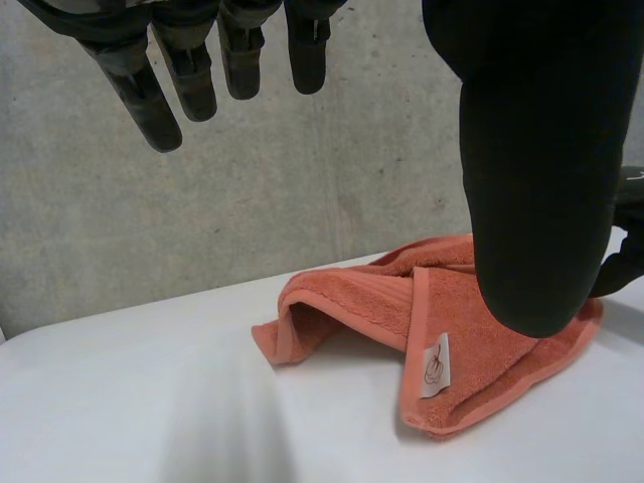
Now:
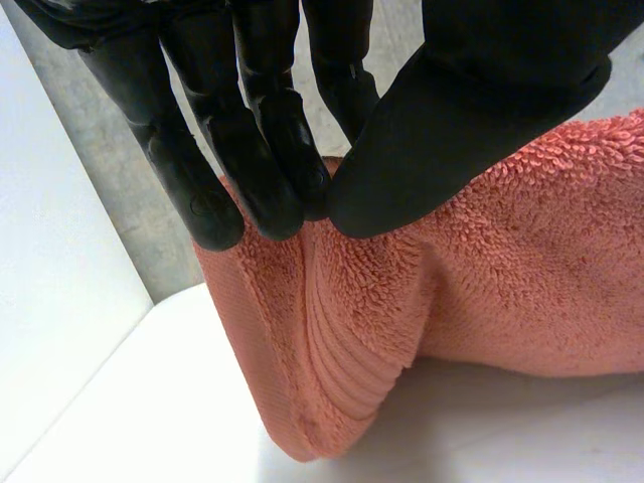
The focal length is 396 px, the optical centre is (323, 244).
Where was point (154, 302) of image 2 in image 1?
[6, 337]
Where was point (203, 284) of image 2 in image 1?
[75, 320]
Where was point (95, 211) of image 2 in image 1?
out of view
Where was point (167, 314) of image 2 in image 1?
[16, 359]
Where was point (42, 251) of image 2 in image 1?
out of view
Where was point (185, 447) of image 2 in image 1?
out of view
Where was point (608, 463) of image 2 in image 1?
out of view
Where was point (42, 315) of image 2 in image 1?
out of view
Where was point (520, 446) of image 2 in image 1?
out of view
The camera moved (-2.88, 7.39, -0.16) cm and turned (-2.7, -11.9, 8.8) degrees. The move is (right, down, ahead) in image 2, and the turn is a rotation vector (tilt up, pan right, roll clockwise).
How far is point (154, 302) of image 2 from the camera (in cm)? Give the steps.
Match in image 1: (6, 337)
Lens distortion: small
Corrected for the turn = (6, 337) rotated by (2.7, 11.9, -8.8) degrees = (139, 343)
Disparity in y = 343 − 302 = 41 px
Pixels from centre = 343 − 244 = 99 px
Depth = (focal length × move down − pixels from centre × move ahead) ÷ disparity = (396 × 7.39 − 99 × (-0.16)) ÷ 41 = (2926.44 − (-15.84)) ÷ 41 = 2942.28 ÷ 41 = 71.8 cm
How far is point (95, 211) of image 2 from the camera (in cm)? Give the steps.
Match in image 1: out of view, so can't triangulate
Estimated depth ≈ 63.6 cm
